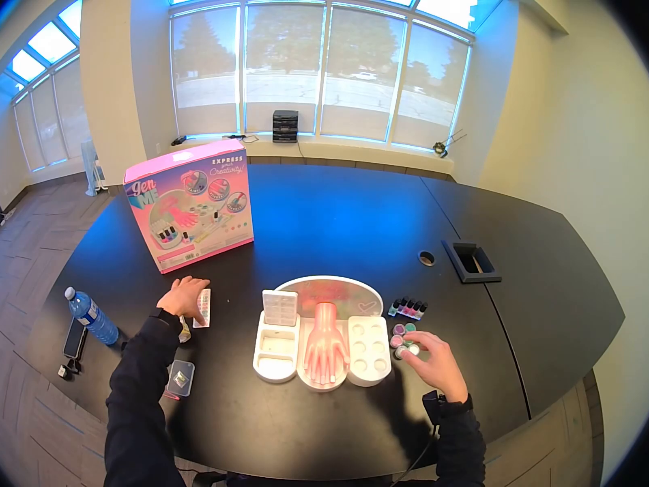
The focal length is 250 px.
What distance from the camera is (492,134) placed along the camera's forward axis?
1.951 metres

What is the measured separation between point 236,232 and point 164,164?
11.37 inches

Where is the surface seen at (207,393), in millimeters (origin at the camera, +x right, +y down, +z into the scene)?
(-241, 316, 413)

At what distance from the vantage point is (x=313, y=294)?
1.935 ft

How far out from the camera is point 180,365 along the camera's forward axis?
0.434 m

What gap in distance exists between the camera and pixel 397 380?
0.491 metres

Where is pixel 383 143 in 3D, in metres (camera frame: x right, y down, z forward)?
(0.712, -1.184, 2.765)

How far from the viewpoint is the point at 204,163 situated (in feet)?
1.672

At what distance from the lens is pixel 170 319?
15.16 inches

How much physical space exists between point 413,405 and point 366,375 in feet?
0.497

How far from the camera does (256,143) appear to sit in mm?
2375

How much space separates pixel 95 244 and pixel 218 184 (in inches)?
25.53

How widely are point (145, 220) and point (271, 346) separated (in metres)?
0.423

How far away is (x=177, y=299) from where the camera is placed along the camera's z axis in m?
0.417

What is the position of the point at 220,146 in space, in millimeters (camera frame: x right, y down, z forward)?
(-248, -237, 535)

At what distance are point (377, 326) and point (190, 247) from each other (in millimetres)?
524

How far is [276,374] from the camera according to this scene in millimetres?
449

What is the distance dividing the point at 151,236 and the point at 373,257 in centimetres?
67.0
